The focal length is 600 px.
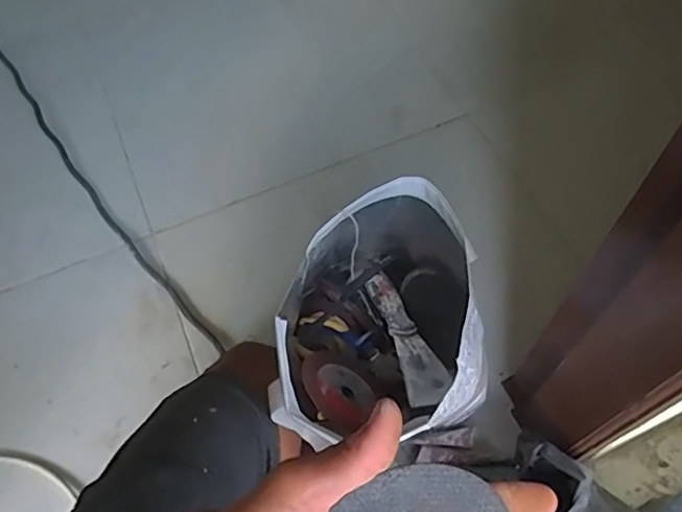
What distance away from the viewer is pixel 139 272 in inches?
31.52

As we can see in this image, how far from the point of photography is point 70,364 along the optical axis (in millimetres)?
739

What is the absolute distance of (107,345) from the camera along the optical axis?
0.748 metres

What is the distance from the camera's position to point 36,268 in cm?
81.2

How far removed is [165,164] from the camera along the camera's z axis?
97.6 cm

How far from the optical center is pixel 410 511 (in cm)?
27.3

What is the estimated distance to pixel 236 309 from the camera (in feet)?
2.539

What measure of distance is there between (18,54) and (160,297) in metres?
0.554

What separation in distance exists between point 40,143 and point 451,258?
2.230 feet

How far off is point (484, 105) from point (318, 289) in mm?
444

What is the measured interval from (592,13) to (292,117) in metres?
0.544

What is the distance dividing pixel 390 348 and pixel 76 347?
40.2 cm

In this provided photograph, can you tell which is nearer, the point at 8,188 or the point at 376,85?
the point at 8,188

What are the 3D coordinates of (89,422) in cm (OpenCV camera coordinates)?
(-30.1, 19.9, 71.4)

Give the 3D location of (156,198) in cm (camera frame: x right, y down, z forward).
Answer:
(-29.3, -9.2, 94.8)

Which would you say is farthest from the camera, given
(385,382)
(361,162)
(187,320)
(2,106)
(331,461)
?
(2,106)

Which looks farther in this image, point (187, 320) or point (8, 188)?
point (8, 188)

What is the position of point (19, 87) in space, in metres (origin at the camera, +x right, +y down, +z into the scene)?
(-0.517, -0.271, 0.961)

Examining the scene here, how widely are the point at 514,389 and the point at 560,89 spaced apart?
1.736 ft

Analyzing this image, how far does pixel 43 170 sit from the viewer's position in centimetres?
89.5

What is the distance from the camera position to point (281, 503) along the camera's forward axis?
0.252m

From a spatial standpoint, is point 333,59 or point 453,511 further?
point 333,59

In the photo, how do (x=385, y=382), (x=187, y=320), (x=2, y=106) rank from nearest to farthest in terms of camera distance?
(x=385, y=382)
(x=187, y=320)
(x=2, y=106)
